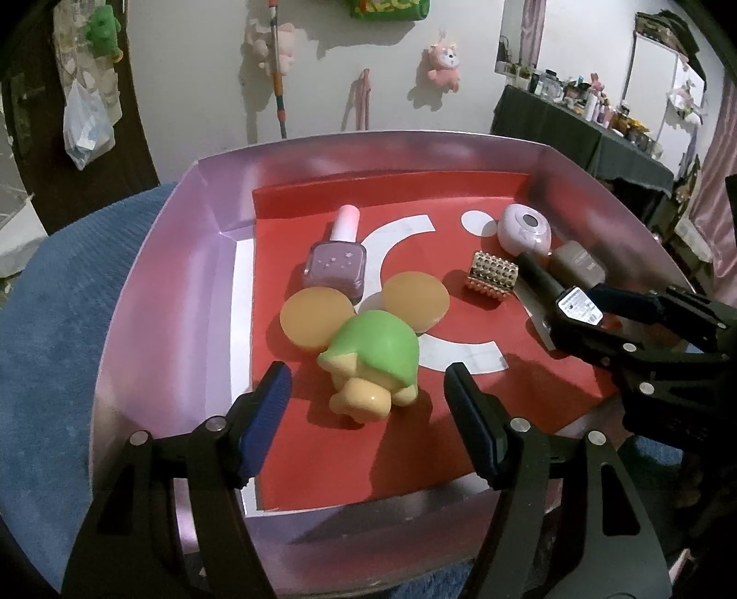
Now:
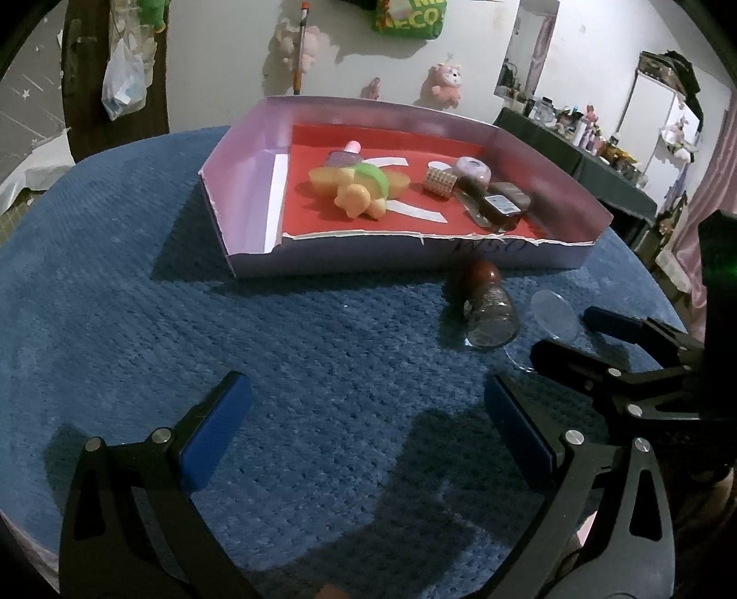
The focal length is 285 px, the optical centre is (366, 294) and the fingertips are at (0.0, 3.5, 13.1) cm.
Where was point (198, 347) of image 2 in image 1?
out of view
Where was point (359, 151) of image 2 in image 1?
[357, 232]
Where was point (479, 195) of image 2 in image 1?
[545, 292]
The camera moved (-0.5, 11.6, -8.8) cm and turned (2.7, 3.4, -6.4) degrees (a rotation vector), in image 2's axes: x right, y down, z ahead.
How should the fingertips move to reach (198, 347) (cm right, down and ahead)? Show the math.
Match in image 1: out of view, so can't triangulate
Depth ≈ 12.3 cm
Right of the camera ≈ -8.4 cm
Down from the camera ≈ 2.6 cm
Offset = (right, down, depth) − fingertips = (-8.4, 2.6, 12.3) − (0.0, 3.5, 13.1) = (-8.4, -0.9, -0.8) cm
Would the fingertips close on that exact spot? no
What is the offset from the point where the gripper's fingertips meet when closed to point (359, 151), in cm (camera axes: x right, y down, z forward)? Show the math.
Match in image 1: (357, 232)
Lens distortion: too large to triangulate
Depth ≈ 28.5 cm
Right of the camera ≈ -0.8 cm
Down from the camera ≈ -15.7 cm
Offset = (right, down, depth) − fingertips = (-0.8, -15.7, 28.5) − (0.0, 3.5, 13.1) = (-0.8, -19.2, 15.4) cm
Would the fingertips close on that exact spot? no
